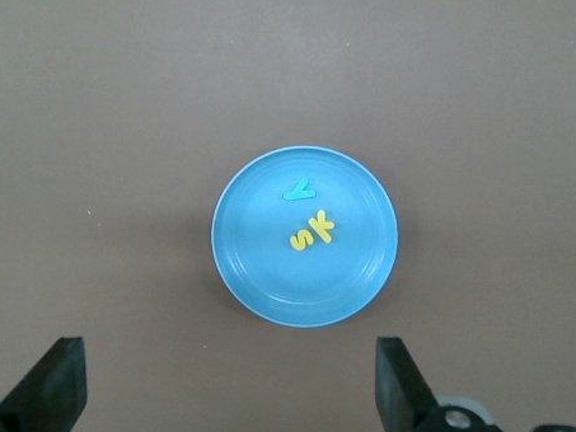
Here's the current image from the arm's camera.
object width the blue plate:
20 centimeters
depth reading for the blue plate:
54 centimeters
